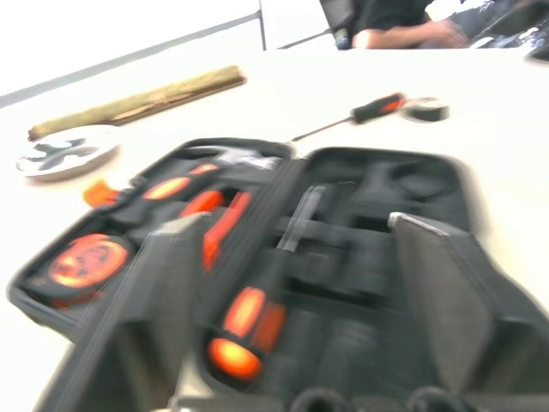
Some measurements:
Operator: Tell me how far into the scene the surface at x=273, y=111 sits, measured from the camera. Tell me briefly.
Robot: 503 millimeters or so.
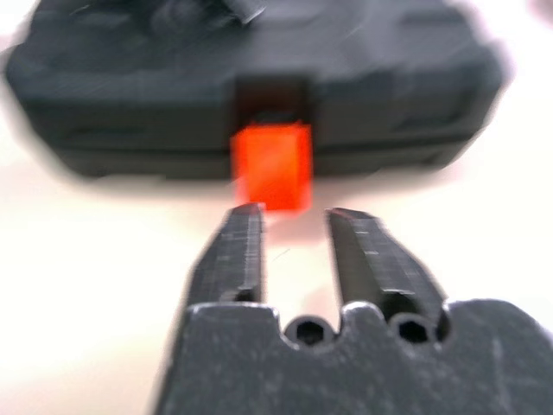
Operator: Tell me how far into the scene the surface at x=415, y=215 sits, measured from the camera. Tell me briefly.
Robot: 175 millimeters or so.
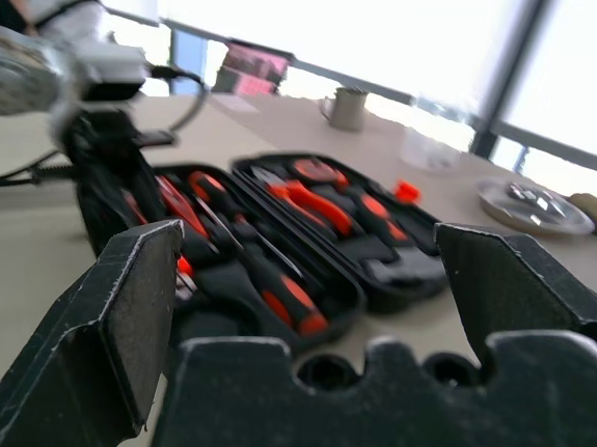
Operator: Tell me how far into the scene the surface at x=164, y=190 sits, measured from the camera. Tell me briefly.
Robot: 361 millimeters or so.
